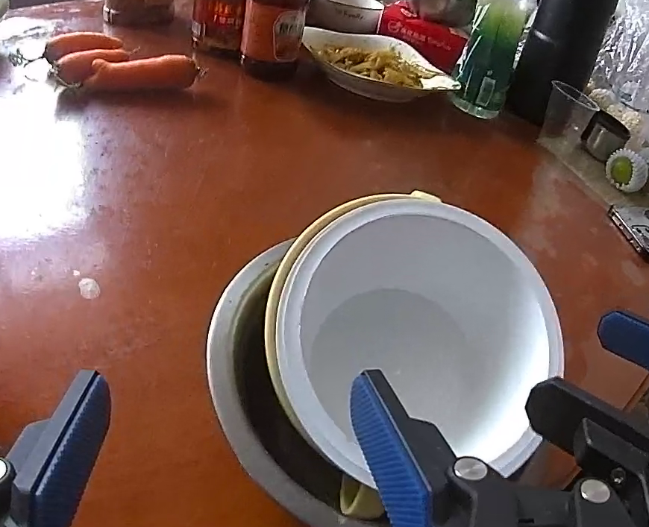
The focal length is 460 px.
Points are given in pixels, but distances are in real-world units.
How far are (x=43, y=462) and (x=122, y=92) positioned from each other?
1.219ft

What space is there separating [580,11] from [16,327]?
62.9 centimetres

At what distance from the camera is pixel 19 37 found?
1.426 feet

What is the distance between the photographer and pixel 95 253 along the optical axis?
224 millimetres

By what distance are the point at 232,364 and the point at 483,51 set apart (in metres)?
0.454

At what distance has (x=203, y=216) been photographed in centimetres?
26.6

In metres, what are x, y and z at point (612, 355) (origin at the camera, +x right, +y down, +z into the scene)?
(0.206, 0.063, 0.271)

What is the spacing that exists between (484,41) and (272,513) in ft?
1.589

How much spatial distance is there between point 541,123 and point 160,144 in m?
0.478

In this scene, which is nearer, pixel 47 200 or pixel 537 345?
pixel 537 345

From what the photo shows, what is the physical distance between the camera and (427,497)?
74mm

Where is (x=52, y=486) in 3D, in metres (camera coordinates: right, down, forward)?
(-0.048, 0.042, 0.066)

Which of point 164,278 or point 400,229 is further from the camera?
point 164,278

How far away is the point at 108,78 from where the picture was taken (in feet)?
1.112

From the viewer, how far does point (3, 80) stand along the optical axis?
0.344 metres

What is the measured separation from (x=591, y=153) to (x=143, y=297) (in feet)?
1.911

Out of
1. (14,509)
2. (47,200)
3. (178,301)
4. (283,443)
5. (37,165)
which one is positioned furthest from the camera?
(37,165)

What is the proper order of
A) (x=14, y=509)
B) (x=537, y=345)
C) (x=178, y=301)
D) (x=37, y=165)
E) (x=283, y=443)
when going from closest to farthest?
(x=14, y=509), (x=283, y=443), (x=537, y=345), (x=178, y=301), (x=37, y=165)

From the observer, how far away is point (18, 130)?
0.943 feet

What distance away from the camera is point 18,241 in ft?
0.704

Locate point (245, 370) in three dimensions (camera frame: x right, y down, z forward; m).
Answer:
(-0.026, 0.037, 0.153)

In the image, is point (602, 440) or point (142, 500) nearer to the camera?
point (602, 440)

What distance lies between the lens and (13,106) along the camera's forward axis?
31.2cm
